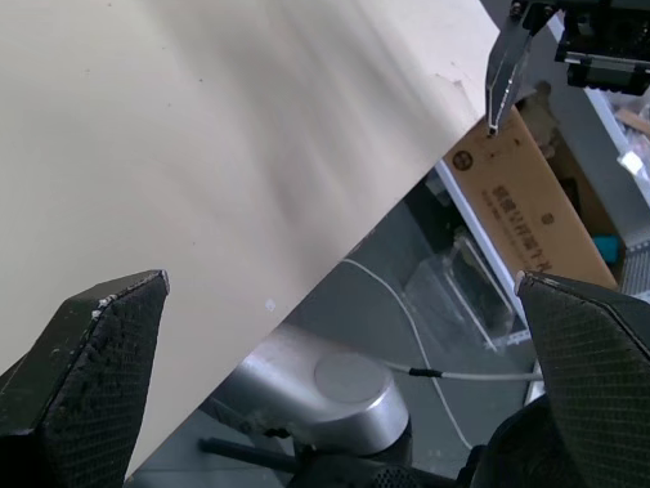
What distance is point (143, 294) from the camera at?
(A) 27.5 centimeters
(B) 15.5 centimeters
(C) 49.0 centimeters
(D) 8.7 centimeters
(D) 8.7 centimeters

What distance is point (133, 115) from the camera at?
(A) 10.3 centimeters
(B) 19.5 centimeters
(B) 19.5 centimeters

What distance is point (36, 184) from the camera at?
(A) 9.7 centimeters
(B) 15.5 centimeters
(B) 15.5 centimeters

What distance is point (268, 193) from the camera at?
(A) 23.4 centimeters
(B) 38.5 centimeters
(A) 23.4 centimeters

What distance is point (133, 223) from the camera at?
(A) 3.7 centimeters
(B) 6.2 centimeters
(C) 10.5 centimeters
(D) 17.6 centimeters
(D) 17.6 centimeters

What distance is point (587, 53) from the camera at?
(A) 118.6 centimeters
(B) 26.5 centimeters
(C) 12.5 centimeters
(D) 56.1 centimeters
(B) 26.5 centimeters

